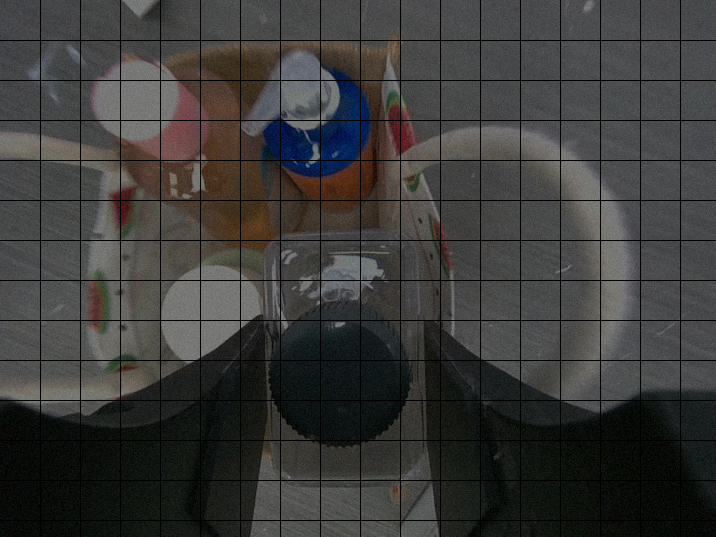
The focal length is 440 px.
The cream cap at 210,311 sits 19.8 cm from the camera.
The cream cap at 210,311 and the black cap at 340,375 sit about 11.1 cm from each other.
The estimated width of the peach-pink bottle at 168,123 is 5.7 cm.
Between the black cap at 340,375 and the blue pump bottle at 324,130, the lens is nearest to the black cap.
